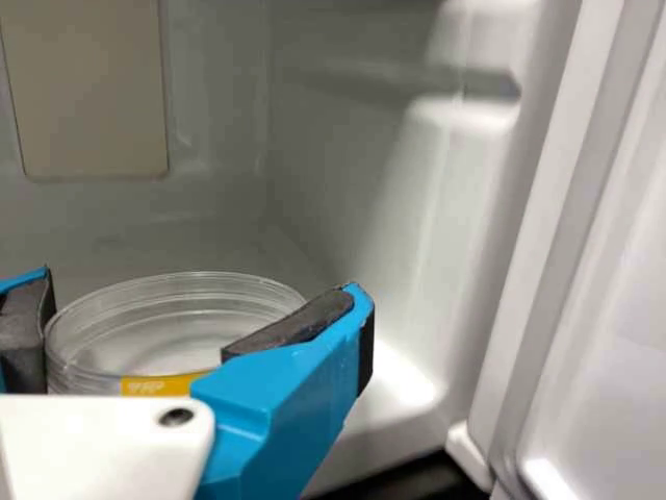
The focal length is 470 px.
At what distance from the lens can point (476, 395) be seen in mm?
239

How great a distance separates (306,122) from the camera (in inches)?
14.17

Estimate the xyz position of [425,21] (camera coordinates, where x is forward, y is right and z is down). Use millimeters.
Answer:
(231, 47, -111)

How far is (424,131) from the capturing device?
0.236 metres

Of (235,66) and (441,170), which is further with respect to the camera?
(235,66)

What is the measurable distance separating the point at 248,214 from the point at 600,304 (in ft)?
1.089

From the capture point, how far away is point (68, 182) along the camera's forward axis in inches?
15.45

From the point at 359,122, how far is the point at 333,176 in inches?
2.01

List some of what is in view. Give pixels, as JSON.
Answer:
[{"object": "petri dish", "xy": [157, 302]}]

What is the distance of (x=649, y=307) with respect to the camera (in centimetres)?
14.3

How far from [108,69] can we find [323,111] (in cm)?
17.6

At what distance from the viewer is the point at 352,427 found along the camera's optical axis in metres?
0.221

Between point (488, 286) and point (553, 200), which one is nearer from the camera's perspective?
point (553, 200)

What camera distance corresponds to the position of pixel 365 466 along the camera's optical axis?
0.767 ft

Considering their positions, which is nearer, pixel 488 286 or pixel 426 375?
pixel 488 286

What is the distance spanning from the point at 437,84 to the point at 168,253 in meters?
0.268

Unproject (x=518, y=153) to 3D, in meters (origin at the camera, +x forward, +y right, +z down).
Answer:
(0.189, 0.076, -0.038)

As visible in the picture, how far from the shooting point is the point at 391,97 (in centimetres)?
26.0
